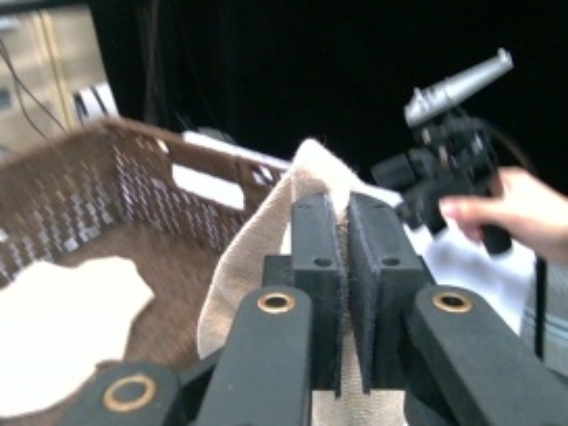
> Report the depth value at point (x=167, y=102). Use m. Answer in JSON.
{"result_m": 1.611}
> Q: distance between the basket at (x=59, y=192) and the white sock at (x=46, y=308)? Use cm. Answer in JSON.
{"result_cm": 11.5}
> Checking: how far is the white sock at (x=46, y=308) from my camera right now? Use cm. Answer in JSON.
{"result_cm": 36.1}
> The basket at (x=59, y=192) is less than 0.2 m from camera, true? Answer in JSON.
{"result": false}
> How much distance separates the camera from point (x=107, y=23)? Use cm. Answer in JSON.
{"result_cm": 149.2}
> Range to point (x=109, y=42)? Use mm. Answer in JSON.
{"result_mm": 1536}
